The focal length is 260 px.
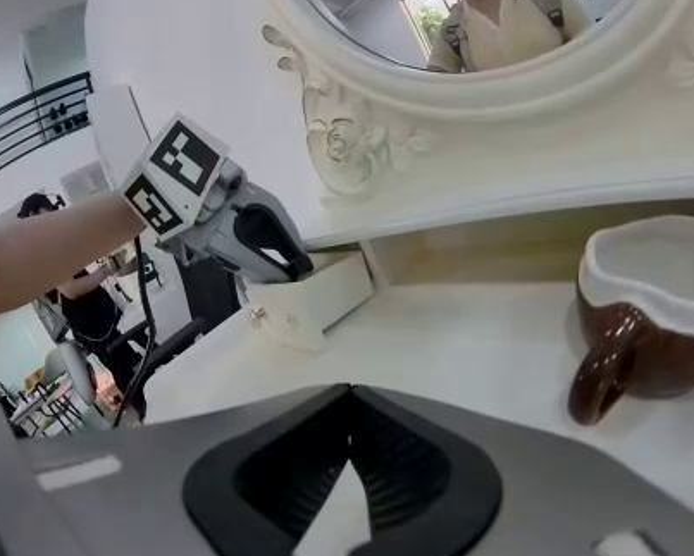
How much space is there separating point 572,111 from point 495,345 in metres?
0.218

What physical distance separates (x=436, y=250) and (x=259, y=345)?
0.271m

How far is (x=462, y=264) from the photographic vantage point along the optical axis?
29.0 centimetres

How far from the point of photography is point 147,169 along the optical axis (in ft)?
0.519

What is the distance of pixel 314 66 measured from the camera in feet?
0.964

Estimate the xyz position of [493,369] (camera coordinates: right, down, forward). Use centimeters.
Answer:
(9.8, 6.3, 15.7)

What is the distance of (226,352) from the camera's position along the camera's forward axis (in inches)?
13.87

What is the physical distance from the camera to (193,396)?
11.12 inches

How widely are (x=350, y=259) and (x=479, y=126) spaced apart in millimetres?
201

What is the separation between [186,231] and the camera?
0.214 m

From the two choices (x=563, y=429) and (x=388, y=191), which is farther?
(x=388, y=191)

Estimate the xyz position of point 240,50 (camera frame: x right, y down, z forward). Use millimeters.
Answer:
(-203, -418, 363)

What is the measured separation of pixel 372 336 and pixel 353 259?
95 millimetres

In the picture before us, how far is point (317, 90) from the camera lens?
12.47 inches

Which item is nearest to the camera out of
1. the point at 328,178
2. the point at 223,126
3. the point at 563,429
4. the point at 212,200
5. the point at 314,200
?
the point at 563,429

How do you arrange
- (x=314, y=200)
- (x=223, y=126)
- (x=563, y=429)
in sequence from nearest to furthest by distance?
(x=563, y=429) → (x=314, y=200) → (x=223, y=126)

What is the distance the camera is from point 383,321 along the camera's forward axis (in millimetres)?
265

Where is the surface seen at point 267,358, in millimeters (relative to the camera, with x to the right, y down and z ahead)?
(-92, 95, 293)

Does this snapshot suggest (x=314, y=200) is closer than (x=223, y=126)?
Yes

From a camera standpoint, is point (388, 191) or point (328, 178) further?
point (328, 178)

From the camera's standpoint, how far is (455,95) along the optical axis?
21.3 centimetres

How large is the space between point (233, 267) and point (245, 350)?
0.133 meters

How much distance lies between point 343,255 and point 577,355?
0.245 metres
